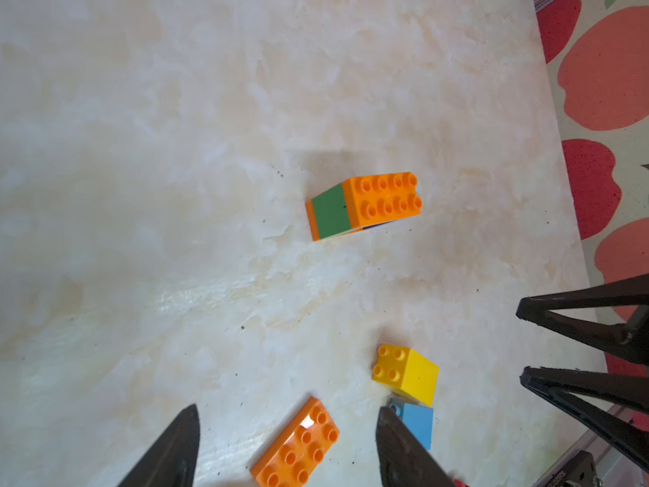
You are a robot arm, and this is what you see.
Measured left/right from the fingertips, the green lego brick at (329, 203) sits 3.1 centimetres right.
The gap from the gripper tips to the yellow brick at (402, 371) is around 16.8 centimetres.
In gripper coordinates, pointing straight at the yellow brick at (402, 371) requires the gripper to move down.
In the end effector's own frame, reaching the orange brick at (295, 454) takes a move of 0.5 centimetres right, 11.3 centimetres down and 5.6 centimetres forward.
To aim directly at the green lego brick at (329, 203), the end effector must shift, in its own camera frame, up.
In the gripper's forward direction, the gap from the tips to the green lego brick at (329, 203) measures 14.7 centimetres.
